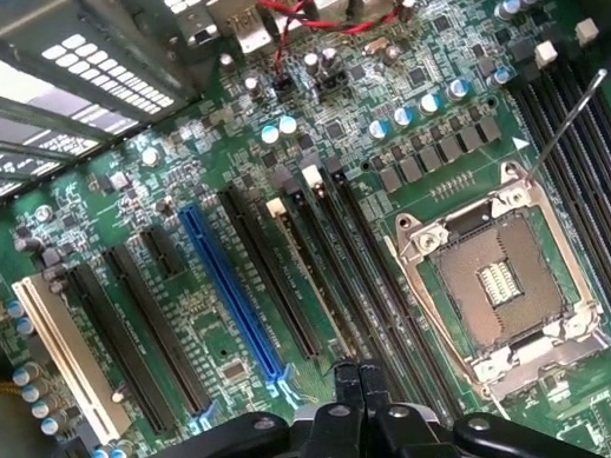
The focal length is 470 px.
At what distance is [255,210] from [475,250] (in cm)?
10.6

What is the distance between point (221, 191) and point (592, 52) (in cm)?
18.2

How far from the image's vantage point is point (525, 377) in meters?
0.208

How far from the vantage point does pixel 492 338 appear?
0.219 metres

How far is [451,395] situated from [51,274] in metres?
0.195

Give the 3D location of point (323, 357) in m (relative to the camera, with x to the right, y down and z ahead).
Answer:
(0.009, 0.063, 0.224)

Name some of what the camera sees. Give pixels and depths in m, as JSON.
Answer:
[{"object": "motherboard", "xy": [156, 179], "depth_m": 0.223}, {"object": "open CPU socket", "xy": [499, 279], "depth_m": 0.219}]

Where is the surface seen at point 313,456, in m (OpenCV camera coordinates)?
(0.001, 0.043, 0.086)

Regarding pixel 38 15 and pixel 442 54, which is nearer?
pixel 38 15

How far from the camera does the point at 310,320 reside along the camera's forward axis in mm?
224

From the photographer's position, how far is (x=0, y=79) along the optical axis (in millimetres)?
132

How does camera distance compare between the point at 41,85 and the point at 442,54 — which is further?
the point at 442,54

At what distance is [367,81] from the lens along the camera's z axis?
0.217 meters

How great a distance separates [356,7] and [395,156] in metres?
0.066

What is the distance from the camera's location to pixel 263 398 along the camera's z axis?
22.6 cm

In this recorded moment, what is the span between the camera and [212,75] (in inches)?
8.65

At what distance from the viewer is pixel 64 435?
8.99 inches

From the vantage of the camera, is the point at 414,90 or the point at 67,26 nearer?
the point at 67,26
